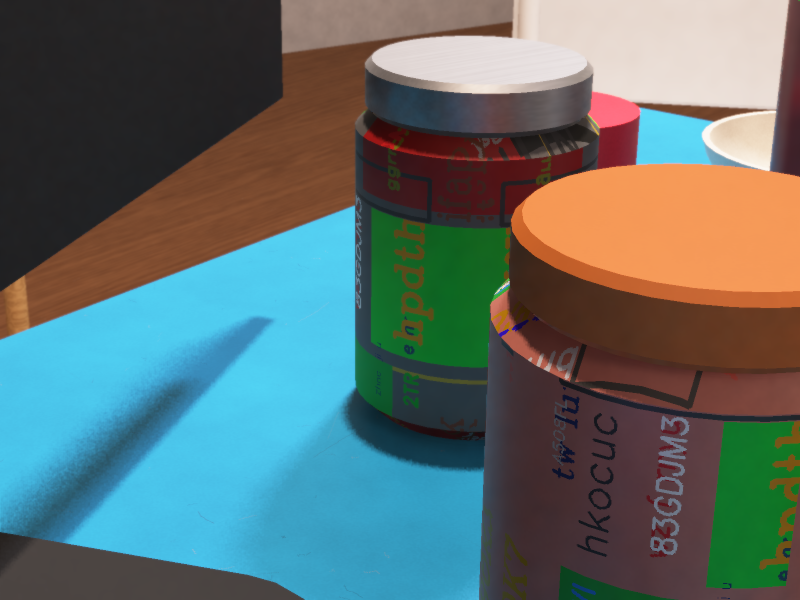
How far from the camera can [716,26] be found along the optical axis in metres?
1.793

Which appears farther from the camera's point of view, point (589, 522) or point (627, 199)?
point (627, 199)

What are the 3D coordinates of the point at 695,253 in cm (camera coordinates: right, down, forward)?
(5.2, -0.8, 25.4)

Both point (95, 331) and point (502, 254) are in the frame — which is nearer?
point (502, 254)

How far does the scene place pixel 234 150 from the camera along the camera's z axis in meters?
3.466

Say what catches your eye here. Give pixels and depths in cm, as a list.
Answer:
- jar (451, 209): 40.0 cm

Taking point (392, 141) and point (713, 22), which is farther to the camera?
point (713, 22)

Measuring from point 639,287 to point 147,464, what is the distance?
0.702 ft

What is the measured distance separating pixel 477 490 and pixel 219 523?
0.239 ft

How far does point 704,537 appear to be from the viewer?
250 millimetres

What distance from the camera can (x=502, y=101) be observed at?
39.0 centimetres

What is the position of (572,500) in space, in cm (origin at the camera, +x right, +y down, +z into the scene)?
(3.1, 3.6, 25.9)

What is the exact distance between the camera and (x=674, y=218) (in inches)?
10.70

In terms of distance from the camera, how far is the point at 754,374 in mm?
243

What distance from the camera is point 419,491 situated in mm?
404

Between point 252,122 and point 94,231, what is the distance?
87.5cm

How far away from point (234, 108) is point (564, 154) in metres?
0.112

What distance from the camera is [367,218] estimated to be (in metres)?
0.420
